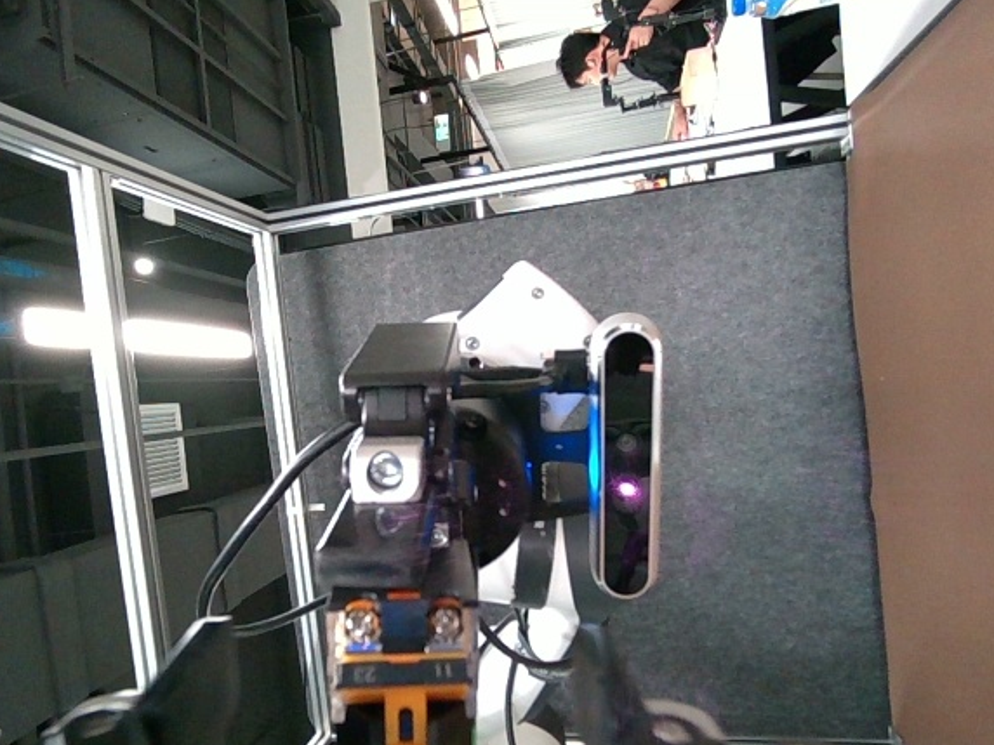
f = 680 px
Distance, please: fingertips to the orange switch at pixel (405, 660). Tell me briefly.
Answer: Measured from the fingertips, the orange switch at pixel (405, 660) is 0.02 metres away.
